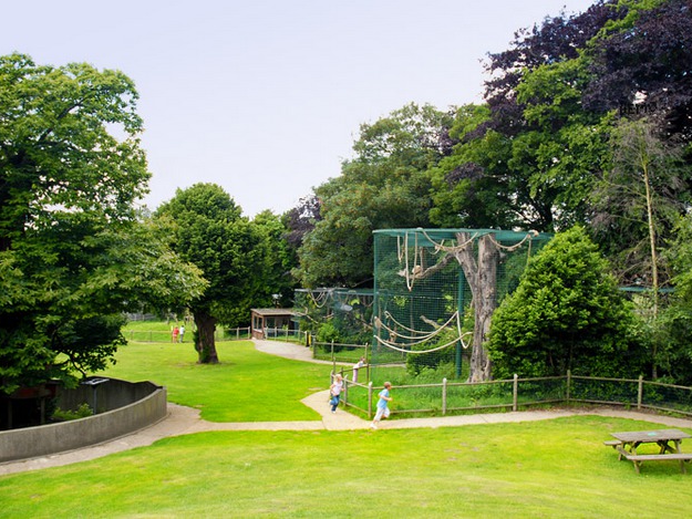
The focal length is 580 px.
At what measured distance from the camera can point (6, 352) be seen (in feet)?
47.6

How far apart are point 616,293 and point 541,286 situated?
2430 mm

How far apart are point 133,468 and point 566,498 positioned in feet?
27.2

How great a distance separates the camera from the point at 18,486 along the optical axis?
11.0 m

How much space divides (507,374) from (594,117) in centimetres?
1207

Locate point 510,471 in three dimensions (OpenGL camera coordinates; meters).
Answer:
(3.15, -4.06, -11.08)

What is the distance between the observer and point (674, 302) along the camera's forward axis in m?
16.8

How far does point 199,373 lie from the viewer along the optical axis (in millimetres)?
27867

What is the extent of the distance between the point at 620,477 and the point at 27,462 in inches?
483

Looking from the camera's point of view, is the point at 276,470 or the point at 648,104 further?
the point at 648,104

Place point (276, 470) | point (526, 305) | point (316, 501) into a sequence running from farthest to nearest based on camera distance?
1. point (526, 305)
2. point (276, 470)
3. point (316, 501)

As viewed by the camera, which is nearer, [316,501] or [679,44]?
[316,501]

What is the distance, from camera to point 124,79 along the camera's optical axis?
1762 centimetres

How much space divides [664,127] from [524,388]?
1012 cm

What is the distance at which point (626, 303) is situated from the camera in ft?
55.9

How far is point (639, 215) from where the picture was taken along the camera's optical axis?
18304mm

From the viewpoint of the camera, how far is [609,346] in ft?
54.8

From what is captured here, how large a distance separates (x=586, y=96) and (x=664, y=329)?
10.4m

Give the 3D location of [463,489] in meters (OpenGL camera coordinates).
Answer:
(1.83, -3.60, -9.08)

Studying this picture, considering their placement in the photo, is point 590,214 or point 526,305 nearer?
point 526,305

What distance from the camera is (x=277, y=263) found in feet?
181

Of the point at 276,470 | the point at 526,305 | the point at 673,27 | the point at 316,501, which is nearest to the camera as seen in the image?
the point at 316,501

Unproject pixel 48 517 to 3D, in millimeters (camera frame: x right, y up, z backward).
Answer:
(-4576, -3967, -9110)
